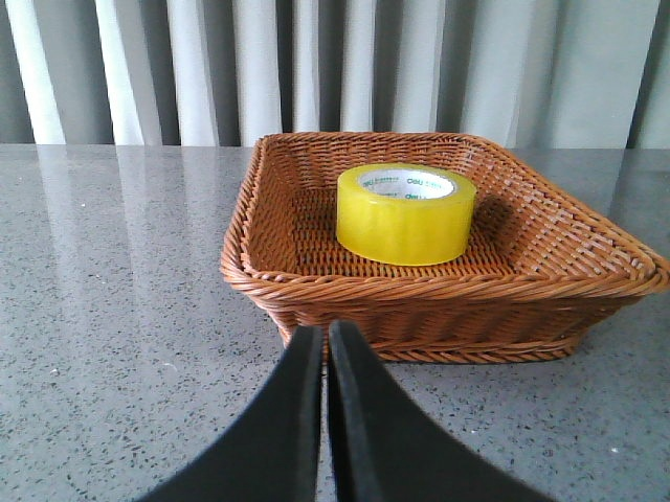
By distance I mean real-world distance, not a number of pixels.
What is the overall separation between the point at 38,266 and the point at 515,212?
0.386 metres

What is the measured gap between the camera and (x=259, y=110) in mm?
744

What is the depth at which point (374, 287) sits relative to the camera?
25.6cm

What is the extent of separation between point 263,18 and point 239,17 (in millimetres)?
34

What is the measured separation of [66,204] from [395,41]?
0.472m

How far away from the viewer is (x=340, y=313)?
0.865ft

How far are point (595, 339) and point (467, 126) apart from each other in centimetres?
50.6

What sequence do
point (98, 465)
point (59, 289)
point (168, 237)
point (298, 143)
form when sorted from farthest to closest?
point (298, 143) > point (168, 237) > point (59, 289) > point (98, 465)

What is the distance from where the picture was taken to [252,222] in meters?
0.329

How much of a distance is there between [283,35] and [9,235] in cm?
44.0

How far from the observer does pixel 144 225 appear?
484mm

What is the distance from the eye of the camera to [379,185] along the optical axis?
447 millimetres

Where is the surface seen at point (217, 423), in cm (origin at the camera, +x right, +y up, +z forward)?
(-5.9, -9.8, 25.9)

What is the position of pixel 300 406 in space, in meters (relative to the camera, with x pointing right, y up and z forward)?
(-0.005, -0.027, 0.078)

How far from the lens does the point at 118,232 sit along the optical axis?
1.536 feet

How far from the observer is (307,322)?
27.2cm

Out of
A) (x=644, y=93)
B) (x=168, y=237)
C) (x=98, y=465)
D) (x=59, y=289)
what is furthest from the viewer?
(x=644, y=93)

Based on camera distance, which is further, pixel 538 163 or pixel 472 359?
pixel 538 163

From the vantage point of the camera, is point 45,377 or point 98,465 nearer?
point 98,465

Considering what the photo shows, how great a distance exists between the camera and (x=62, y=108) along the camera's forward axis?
725 millimetres

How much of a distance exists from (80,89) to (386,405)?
2.578 feet

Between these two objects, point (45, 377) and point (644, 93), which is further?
point (644, 93)

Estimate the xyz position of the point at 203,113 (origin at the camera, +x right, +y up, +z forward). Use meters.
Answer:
(-0.189, 0.164, 0.737)
